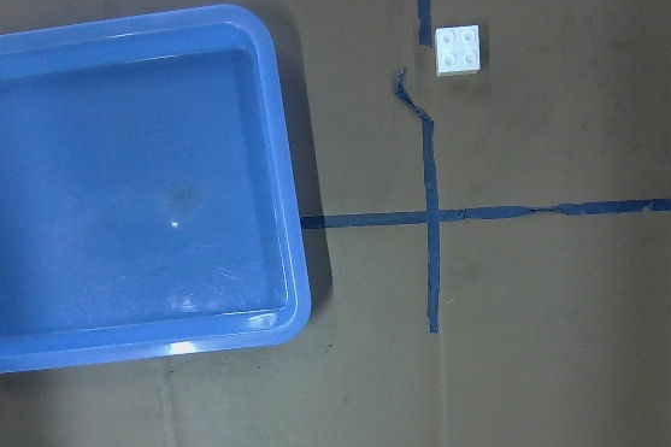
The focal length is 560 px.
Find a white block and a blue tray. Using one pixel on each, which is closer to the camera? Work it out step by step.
White block: at (455, 43), depth ≈ 42.5 cm
Blue tray: at (151, 237), depth ≈ 48.1 cm
Depths: 42.5 < 48.1
Closer: white block
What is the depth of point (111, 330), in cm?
49.8
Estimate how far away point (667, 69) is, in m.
0.443
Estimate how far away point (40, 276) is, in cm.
49.1
